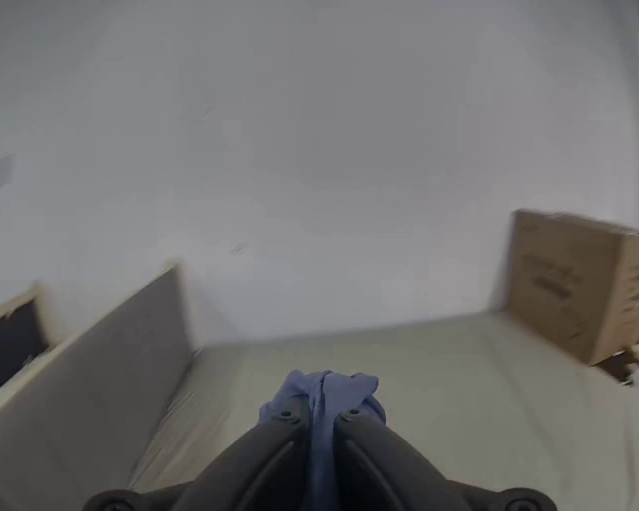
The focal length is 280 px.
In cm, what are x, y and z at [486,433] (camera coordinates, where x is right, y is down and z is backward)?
(43.5, 44.8, -54.9)

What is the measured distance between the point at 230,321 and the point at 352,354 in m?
0.53

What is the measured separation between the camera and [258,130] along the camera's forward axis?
100.5cm

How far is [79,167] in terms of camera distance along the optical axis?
94.1cm

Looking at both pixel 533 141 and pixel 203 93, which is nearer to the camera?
pixel 203 93

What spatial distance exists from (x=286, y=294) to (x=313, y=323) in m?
0.17

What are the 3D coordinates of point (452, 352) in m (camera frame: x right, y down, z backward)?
(0.506, 0.357, -0.954)

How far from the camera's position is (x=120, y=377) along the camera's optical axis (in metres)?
0.55

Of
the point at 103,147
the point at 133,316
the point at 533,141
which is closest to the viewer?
the point at 133,316

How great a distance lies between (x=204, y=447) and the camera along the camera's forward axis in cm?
58.7

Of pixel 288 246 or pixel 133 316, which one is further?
pixel 288 246

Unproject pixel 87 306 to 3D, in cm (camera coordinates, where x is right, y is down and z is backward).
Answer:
(-112.4, 21.9, -105.8)

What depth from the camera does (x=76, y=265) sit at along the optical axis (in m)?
1.02

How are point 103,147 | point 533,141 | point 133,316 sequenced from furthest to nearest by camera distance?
point 533,141, point 103,147, point 133,316

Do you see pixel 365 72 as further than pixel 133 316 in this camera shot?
Yes

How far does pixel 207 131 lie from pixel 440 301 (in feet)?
4.01

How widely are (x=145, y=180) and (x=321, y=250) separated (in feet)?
2.56

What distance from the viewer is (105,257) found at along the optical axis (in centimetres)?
103.1

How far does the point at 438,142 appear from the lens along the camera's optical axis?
3.486 ft

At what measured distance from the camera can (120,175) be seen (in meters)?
0.98

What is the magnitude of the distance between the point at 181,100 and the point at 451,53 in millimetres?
1149

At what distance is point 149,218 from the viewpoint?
3.367ft

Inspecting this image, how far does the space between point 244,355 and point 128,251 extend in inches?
26.33
